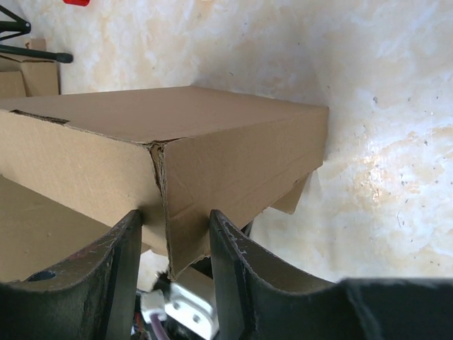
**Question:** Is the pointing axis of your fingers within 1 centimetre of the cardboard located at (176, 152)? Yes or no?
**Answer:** no

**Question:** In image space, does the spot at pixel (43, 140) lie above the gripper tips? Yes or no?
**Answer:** Yes.

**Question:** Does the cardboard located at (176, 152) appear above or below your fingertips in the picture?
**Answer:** Above.

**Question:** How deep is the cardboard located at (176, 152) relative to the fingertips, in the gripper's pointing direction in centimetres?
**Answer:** 0.7 centimetres forward.

